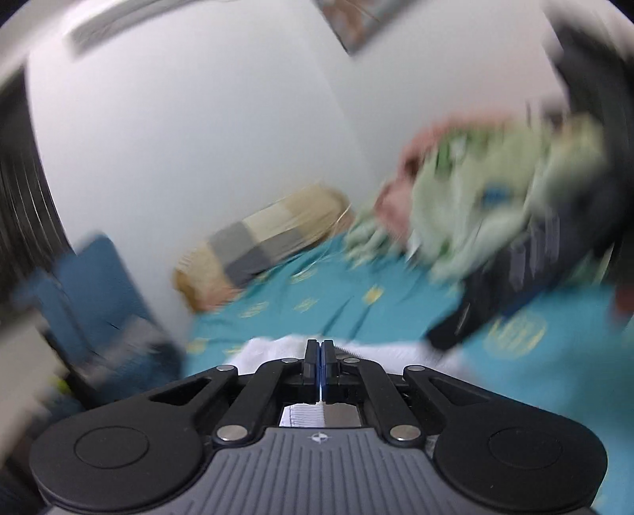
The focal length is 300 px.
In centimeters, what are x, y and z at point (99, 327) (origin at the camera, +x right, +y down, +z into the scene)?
(-98.5, 21.9, 104.7)

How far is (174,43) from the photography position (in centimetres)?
97.2

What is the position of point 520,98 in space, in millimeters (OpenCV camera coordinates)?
(566, -506, 568)

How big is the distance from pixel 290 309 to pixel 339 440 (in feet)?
1.901

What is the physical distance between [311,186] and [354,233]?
461 mm

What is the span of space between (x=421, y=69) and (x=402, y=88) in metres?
0.139

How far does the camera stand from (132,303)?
1.148 m

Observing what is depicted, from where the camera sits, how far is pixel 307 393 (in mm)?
99

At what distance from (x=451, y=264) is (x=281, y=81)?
4.182 feet

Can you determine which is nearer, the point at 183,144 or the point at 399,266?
the point at 399,266

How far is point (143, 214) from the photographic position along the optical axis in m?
1.134

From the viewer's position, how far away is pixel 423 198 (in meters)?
0.532

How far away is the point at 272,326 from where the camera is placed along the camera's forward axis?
23.72 inches

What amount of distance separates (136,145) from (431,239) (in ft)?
4.192

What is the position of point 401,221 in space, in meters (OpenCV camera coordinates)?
(0.194, -0.133, 0.668)

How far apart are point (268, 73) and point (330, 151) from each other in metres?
0.527

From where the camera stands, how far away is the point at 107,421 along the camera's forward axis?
0.053m

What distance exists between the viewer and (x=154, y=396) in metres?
0.073

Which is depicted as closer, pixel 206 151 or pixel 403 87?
pixel 403 87

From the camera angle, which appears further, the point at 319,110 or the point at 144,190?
the point at 319,110

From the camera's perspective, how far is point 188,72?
104.9cm

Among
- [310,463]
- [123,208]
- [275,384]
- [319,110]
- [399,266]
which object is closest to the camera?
[310,463]

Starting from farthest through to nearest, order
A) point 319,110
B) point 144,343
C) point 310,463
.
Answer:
point 319,110, point 144,343, point 310,463
